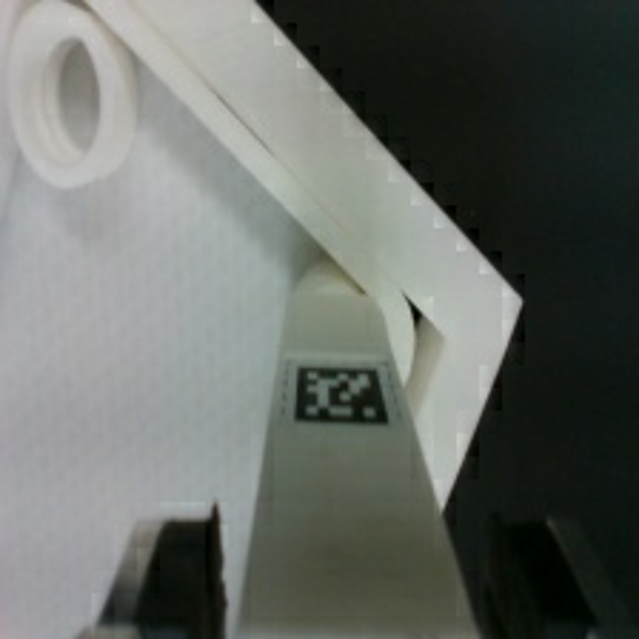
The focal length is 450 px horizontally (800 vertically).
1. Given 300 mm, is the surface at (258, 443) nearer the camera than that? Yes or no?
yes
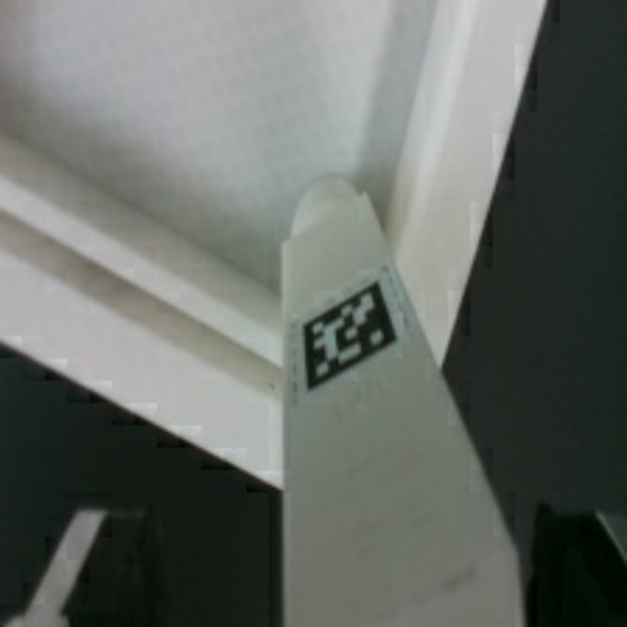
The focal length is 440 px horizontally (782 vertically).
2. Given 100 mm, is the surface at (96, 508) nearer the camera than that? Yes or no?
no
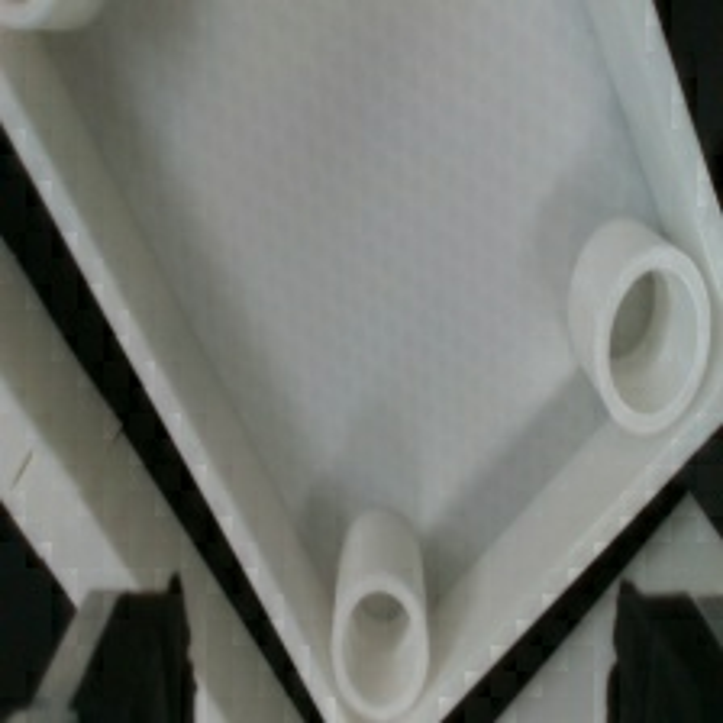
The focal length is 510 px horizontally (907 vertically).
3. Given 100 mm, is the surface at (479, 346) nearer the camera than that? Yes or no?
no
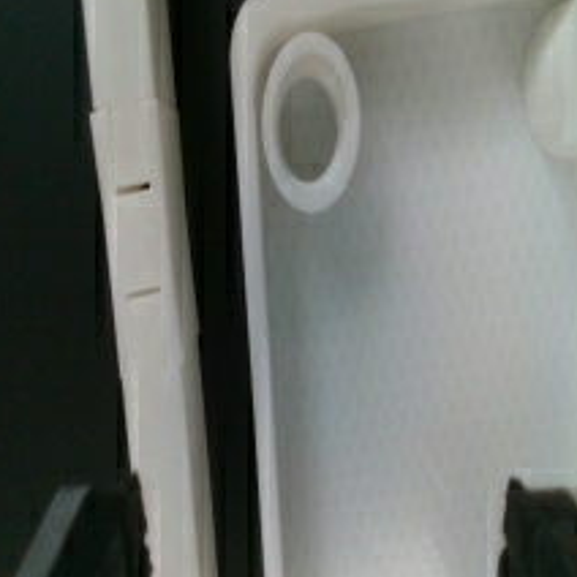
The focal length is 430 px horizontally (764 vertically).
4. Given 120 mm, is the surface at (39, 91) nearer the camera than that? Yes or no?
no
